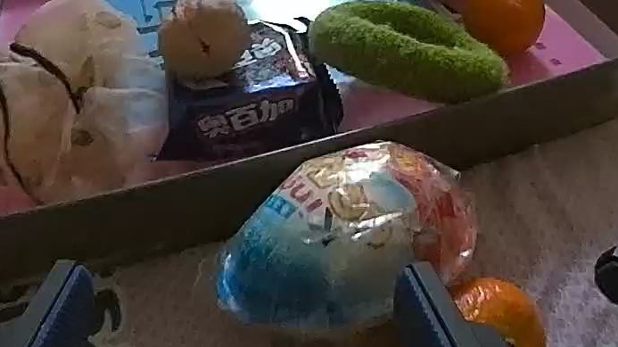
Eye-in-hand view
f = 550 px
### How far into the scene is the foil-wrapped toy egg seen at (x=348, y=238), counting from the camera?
0.13 m.

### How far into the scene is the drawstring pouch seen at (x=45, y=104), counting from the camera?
0.17 m.

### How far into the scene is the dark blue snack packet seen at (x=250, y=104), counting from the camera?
0.18 m.

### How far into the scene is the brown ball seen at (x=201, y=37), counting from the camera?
0.18 m.

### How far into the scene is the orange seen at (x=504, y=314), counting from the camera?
0.12 m.

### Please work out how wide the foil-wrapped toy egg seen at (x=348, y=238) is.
0.04 m.

